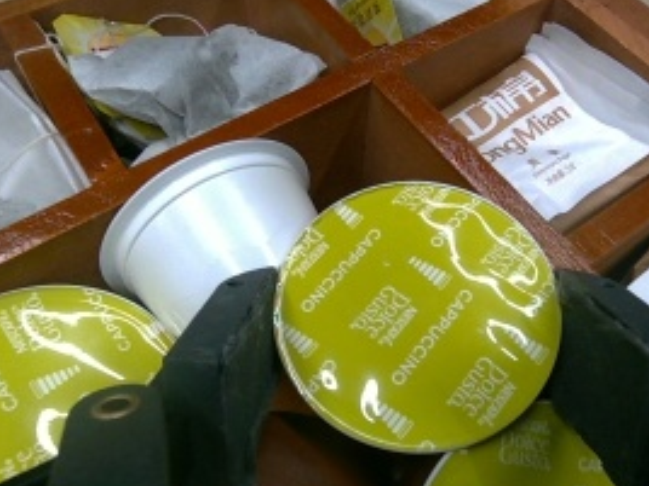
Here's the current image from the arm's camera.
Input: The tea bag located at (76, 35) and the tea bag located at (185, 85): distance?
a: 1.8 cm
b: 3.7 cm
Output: b
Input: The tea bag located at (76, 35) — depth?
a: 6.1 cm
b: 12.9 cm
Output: b
